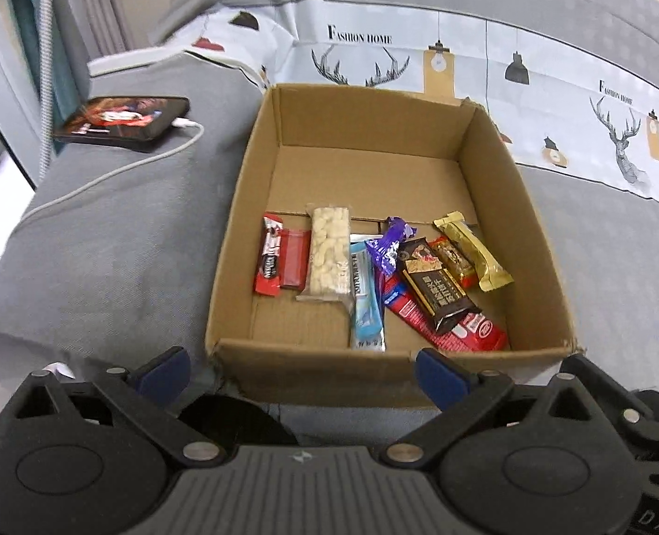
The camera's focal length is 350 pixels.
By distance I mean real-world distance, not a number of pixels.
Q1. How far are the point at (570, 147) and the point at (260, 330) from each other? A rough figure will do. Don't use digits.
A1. Sixty-eight centimetres.

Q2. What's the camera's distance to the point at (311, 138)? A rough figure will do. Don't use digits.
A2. Forty-six centimetres.

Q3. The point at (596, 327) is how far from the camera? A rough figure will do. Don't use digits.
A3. Thirty-six centimetres.

